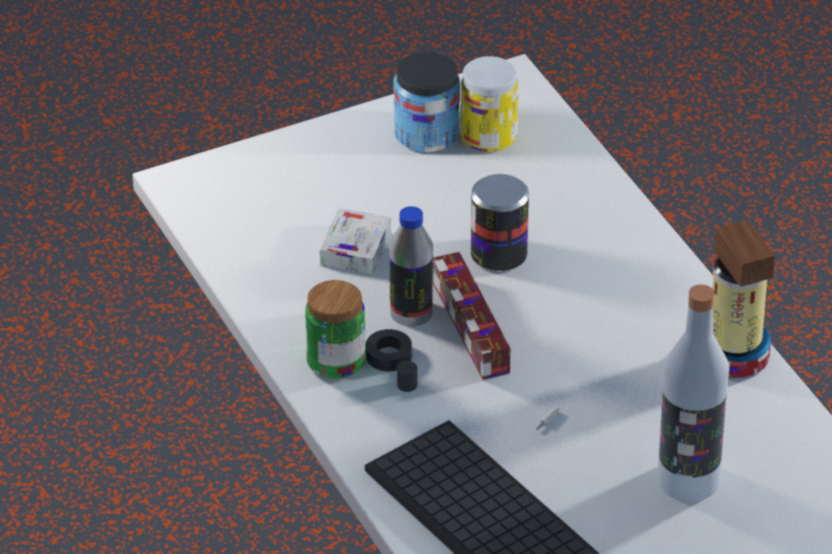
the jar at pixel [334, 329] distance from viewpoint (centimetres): 435
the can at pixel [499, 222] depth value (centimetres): 451
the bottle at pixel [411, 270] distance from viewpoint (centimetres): 443
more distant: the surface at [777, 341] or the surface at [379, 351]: surface at [777, 341]
